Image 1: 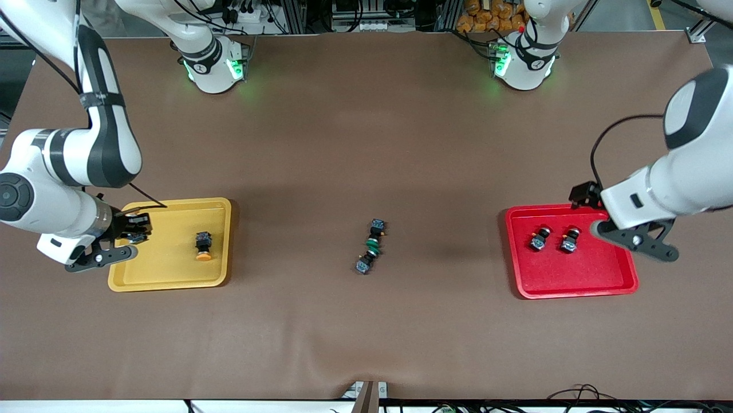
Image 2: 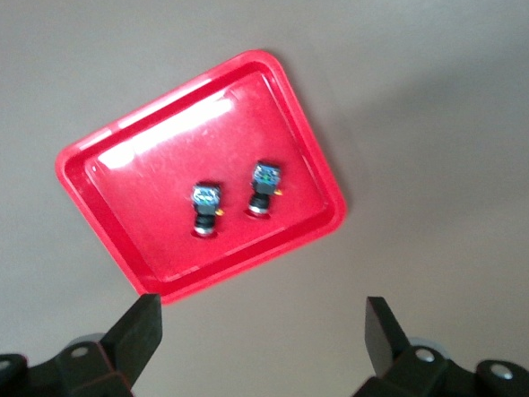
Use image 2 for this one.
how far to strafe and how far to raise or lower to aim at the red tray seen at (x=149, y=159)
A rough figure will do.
182 millimeters left and 70 millimeters up
